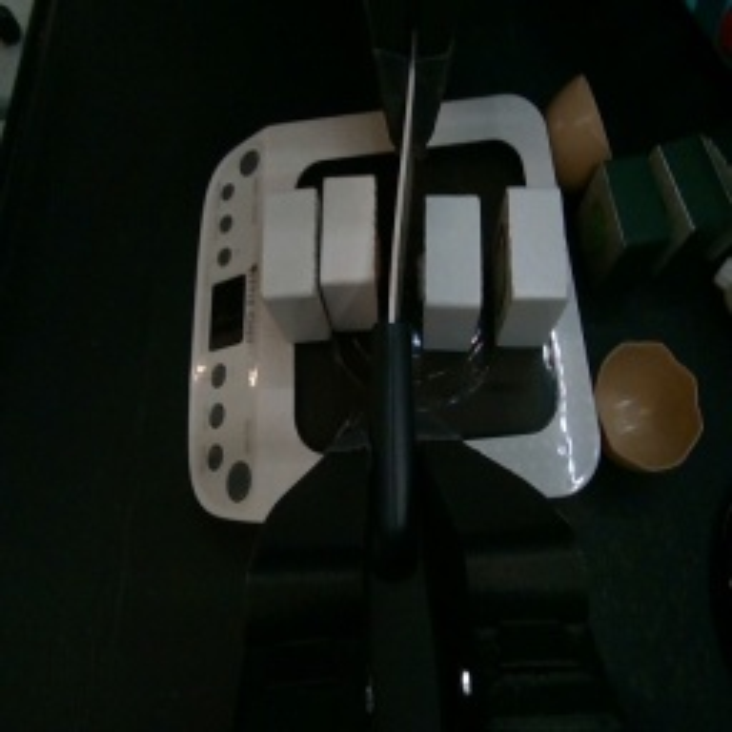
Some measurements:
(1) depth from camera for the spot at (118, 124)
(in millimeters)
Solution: approximately 276 mm
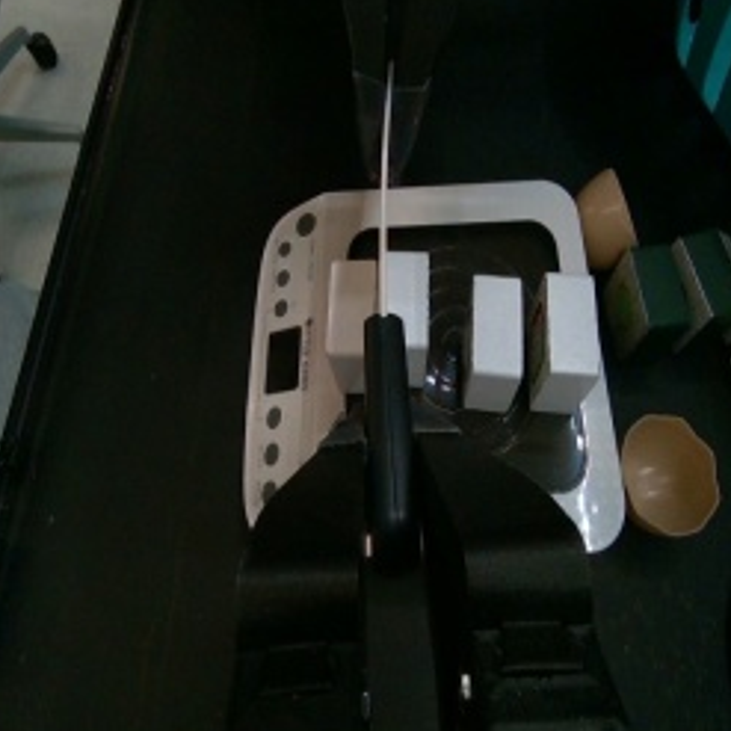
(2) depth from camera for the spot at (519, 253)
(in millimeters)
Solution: approximately 263 mm
